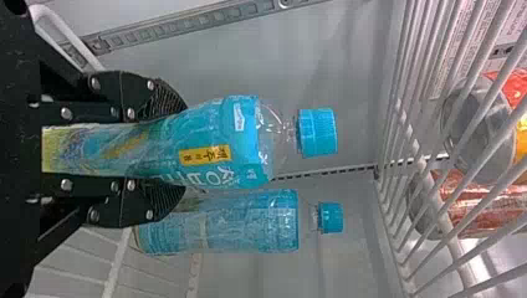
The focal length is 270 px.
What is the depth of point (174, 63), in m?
0.265
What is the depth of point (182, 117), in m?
0.143
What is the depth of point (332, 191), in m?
0.437
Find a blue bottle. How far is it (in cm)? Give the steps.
Pixel: (255, 221)
Edges: (238, 194), (239, 251)
Apparent size = √((239 - 238)² + (251 - 194)²) = 57 px
True size ≈ 5.4 cm
Depth = focal length · true size / apparent size = 270 · 5.4 / 57 = 25.6 cm
